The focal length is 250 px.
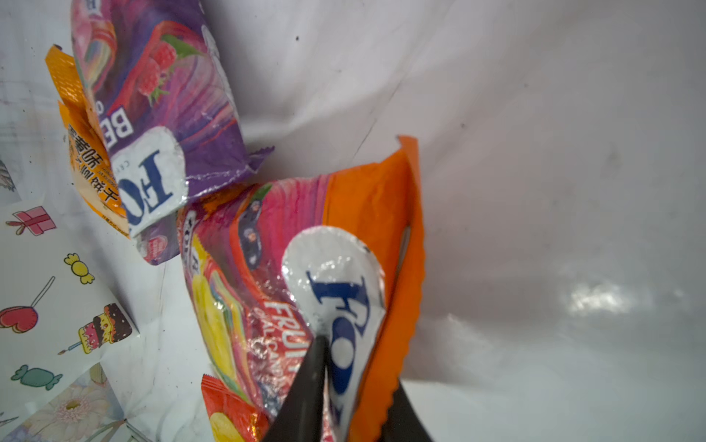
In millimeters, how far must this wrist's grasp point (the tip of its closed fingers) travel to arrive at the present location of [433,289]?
43

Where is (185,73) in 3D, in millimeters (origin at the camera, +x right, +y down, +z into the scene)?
(-59, -47, 92)

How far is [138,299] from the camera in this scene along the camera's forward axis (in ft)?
1.016

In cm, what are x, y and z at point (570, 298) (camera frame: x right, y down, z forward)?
(7.0, 2.6, 7.6)

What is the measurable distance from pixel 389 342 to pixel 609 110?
0.252ft

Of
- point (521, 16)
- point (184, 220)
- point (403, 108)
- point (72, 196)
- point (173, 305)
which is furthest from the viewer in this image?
point (72, 196)

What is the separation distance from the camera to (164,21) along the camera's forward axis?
0.095 metres

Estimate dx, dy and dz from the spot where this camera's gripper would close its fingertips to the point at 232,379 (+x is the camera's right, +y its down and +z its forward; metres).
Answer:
(-0.046, 0.017, 0.010)

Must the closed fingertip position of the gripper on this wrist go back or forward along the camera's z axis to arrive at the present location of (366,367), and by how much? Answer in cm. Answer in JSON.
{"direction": "back", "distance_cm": 3.2}

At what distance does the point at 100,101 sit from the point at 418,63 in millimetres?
130

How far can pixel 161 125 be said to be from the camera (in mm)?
94

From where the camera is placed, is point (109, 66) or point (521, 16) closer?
point (521, 16)

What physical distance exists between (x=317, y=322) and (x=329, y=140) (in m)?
0.066

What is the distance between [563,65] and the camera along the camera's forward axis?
2.48 inches

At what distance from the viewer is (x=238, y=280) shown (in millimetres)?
89

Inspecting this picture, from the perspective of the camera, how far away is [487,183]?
0.079m

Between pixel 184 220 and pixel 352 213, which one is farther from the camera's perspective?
pixel 184 220

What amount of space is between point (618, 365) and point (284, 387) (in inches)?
4.18

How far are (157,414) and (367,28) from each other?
61.8 centimetres

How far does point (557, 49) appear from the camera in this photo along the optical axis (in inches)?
2.47

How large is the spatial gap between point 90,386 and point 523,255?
98.8cm

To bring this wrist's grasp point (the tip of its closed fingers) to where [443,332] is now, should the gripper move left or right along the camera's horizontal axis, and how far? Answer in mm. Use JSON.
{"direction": "right", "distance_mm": 43}

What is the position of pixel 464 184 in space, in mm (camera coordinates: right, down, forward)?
(40, -8, 82)

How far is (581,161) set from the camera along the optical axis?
0.066 metres

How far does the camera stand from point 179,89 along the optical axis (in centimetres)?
9.2

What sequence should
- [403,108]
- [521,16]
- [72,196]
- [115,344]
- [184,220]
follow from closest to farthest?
[521,16]
[403,108]
[184,220]
[115,344]
[72,196]

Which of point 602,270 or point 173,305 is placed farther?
point 173,305
